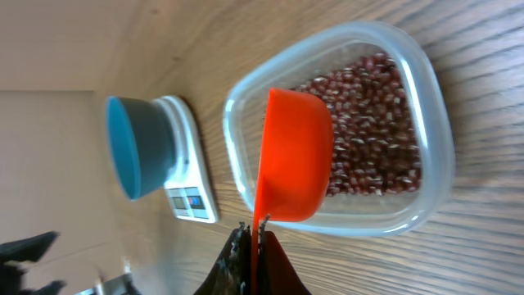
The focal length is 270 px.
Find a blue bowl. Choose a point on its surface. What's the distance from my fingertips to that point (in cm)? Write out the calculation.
Where the fingertips would meet: at (259, 243), depth ≈ 9.5 cm
Blue bowl: at (139, 128), depth ≈ 36.1 cm
Ahead = object depth − fingertip depth = 36.1 − 9.5 = 26.6 cm
Right of the fingertips ≈ -16.4 cm
Down from the fingertips ≈ -5.9 cm
Straight-line distance = √(ahead² + right² + down²) = √(26.6² + (-16.4)² + (-5.9)²) = 31.8 cm
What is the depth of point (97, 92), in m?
1.006
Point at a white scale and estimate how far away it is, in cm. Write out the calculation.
Location: (186, 184)
Opposite edges: (166, 96), (195, 221)
Span in the image = √((195 − 166)² + (221 − 96)²) = 128 px
True span ≈ 21.6 cm
Depth = focal length × true span ÷ span in the image = 270 × 21.6 ÷ 128 = 45.6 cm
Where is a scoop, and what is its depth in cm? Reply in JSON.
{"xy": [297, 135], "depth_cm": 10.1}
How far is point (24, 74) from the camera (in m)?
0.764
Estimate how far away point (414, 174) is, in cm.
15.5
